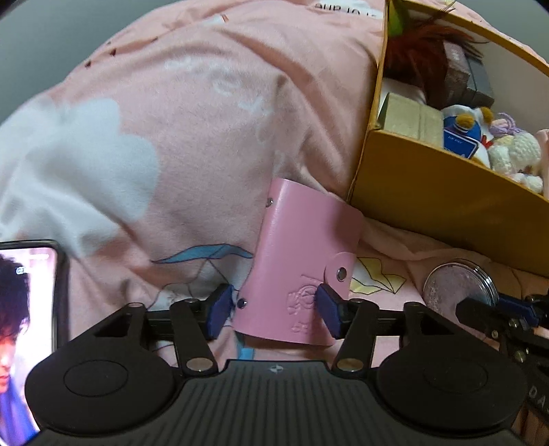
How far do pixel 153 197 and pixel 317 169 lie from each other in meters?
0.122

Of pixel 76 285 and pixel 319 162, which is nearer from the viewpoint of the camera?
pixel 76 285

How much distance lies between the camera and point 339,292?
172 mm

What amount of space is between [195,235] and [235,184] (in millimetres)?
34

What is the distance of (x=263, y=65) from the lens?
5.50 inches

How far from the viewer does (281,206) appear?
162 mm

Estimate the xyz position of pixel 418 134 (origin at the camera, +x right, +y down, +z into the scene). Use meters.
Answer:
(0.089, -0.059, 0.134)

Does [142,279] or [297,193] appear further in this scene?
[297,193]

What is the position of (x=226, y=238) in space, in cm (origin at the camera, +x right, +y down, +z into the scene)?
(-2.5, 0.5, 12.7)

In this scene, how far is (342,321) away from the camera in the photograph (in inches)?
3.77

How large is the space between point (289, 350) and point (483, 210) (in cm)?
16.0

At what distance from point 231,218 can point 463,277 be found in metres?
0.156

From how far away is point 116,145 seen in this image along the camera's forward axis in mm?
94

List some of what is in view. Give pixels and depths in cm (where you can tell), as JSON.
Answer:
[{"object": "pink leather card holder", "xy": [302, 260], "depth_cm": 16.2}, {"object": "phone", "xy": [24, 325]}, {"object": "pink duvet", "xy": [188, 120], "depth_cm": 11.1}, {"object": "mirror", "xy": [460, 288]}]

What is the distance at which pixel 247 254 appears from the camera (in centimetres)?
14.1

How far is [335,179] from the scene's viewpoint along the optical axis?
189 millimetres

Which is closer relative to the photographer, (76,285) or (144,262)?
(76,285)

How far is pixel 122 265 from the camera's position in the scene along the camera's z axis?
9.5 cm
